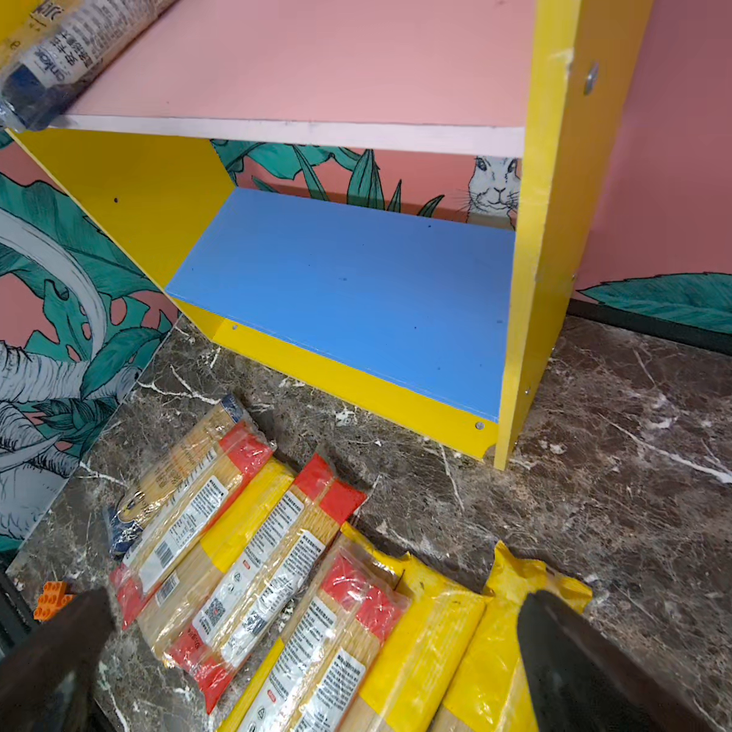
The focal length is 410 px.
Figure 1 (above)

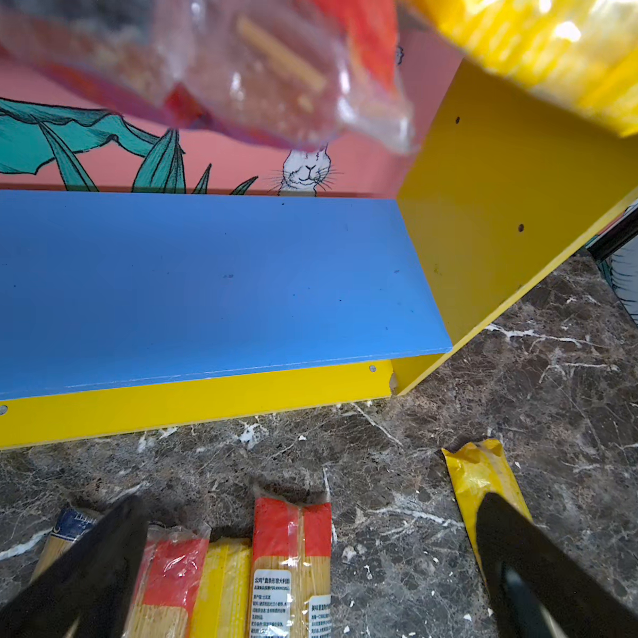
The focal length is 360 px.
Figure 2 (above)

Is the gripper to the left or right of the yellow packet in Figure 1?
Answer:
Left.
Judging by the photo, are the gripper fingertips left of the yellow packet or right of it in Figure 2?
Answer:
Right.
